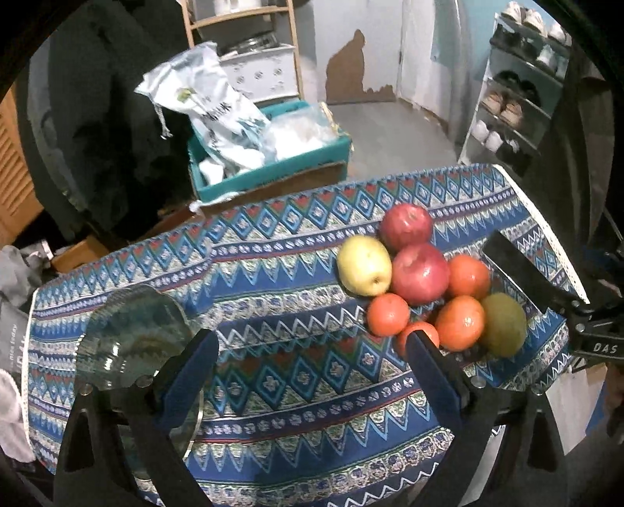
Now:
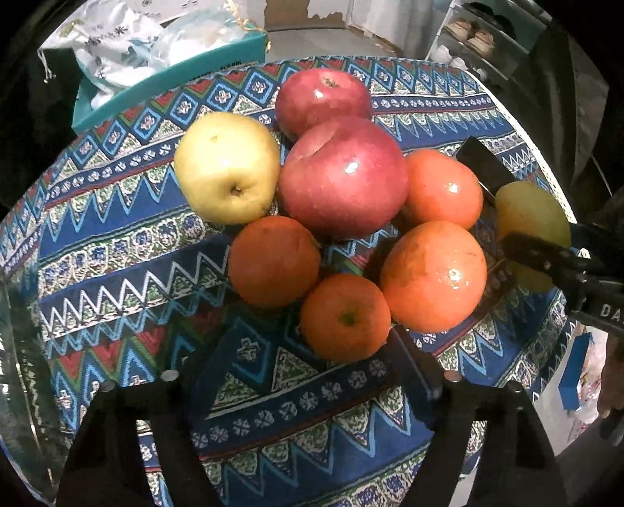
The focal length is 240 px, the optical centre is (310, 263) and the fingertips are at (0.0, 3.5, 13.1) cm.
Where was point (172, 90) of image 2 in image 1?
[305, 194]
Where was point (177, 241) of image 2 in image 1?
[328, 301]
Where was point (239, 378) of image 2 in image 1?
[362, 373]
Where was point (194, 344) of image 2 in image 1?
[339, 355]
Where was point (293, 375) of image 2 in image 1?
[390, 373]
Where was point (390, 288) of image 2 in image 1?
[440, 328]
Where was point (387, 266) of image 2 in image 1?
[438, 318]
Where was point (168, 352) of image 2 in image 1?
[324, 359]
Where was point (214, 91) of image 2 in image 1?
[336, 202]
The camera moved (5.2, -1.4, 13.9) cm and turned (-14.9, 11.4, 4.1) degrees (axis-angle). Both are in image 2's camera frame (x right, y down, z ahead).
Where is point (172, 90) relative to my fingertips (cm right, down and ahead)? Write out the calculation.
Match in image 1: (305, 194)
Lens distortion: too large to triangulate
Depth ≈ 15.6 cm
Right of the camera ≈ -13.3 cm
Down from the camera ≈ -16.6 cm
From the fingertips = (right, down, depth) - fingertips = (-13.3, -16.6, 15.6) - (0.0, 3.5, 13.1) = (-13.3, -20.1, 2.5) cm
Is that point where the fingertips would close? no
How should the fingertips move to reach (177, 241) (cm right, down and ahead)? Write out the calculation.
Match in image 1: (328, 301)
Lens distortion: too large to triangulate
Depth ≈ 13.7 cm
Right of the camera ≈ -8.5 cm
Down from the camera ≈ -1.4 cm
From the fingertips = (right, down, depth) - fingertips = (-8.5, -1.4, 13.7) - (0.0, 3.5, 13.1) = (-8.5, -4.9, 0.6) cm
Is that point where the fingertips would close? no
